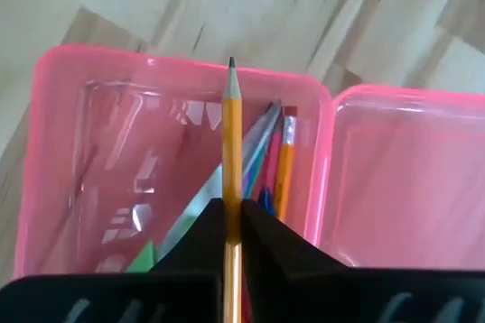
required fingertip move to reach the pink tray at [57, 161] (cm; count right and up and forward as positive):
[-8.9, +0.2, +4.7]
